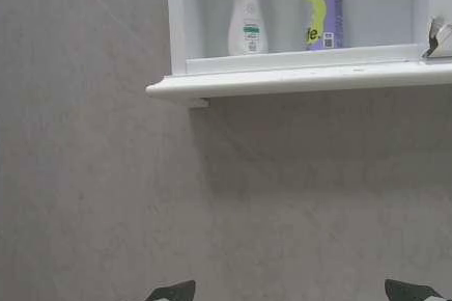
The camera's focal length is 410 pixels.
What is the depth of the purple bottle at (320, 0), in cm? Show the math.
True size: about 4.1 cm
Endpoints: (306, 0), (341, 0)
Size in pixels = 341 - 306 = 35 px
Depth = focal length * true size / size in pixels = 410 * 4.1 / 35 = 48.0 cm
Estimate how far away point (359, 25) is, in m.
0.519
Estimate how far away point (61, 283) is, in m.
0.618
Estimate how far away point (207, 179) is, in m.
0.563
